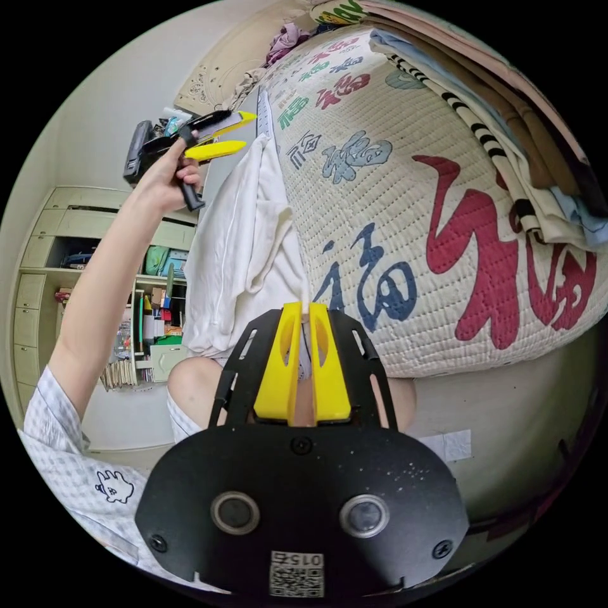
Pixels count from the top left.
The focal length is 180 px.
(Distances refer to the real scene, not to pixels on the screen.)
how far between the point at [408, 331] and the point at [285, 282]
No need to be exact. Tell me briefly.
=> About 14 cm.
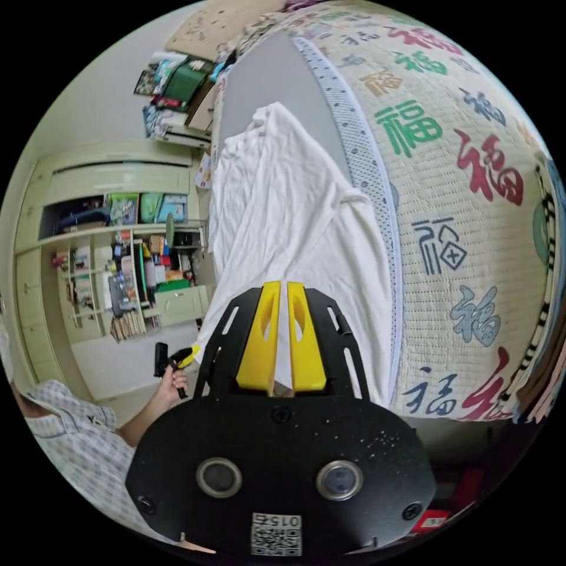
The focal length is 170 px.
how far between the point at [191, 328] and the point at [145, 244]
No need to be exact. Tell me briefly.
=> About 132 cm.
